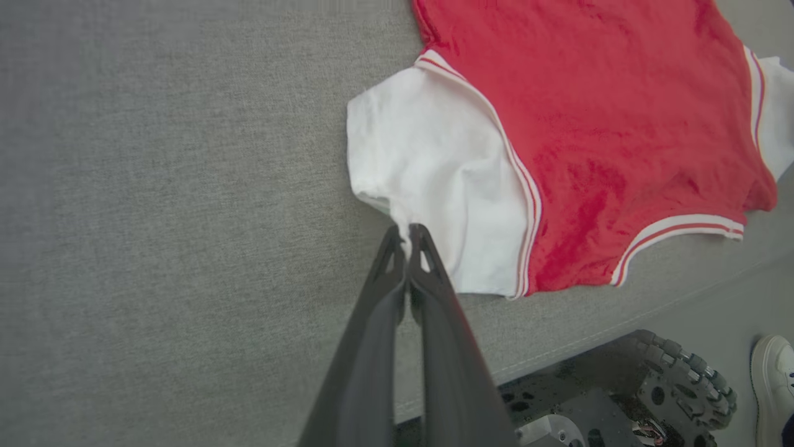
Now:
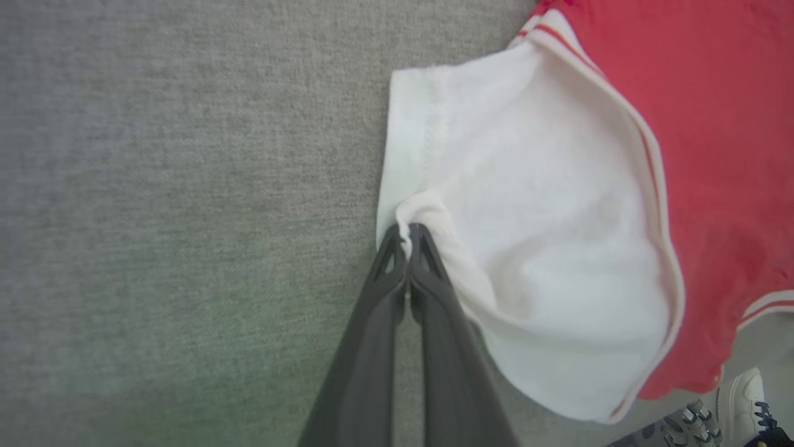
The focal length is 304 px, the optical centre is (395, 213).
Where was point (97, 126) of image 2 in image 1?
[187, 143]
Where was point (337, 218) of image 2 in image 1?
[318, 180]
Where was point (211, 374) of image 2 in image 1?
[252, 277]
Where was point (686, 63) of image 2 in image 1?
[540, 63]
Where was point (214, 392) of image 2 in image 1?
[255, 288]
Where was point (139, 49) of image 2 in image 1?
[207, 104]
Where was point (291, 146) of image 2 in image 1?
[288, 143]
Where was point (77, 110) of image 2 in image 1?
[177, 136]
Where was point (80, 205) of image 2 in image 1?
[180, 184]
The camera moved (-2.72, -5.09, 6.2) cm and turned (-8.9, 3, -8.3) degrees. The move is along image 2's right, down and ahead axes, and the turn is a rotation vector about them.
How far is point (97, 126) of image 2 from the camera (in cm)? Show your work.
Same point in image 1: (187, 143)
Lens distortion: too large to triangulate
Depth by eye: about 7.6 cm
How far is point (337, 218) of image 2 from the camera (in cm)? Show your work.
Same point in image 1: (318, 180)
Lens distortion: small
With the camera's turn undone = (318, 180) rotated by (8.9, -3, 8.3) degrees = (307, 118)
Shift in y = 118 - 218 = -100 px
Pixels from centre = 118 - 213 = -95 px
Depth = (focal length * move down - pixels from centre * move ahead) / shift = (304 * (-5.09) - (-95) * 6.2) / (-100) = (-1547.36 - (-589)) / (-100) = -958.36 / (-100) = 9.6 cm
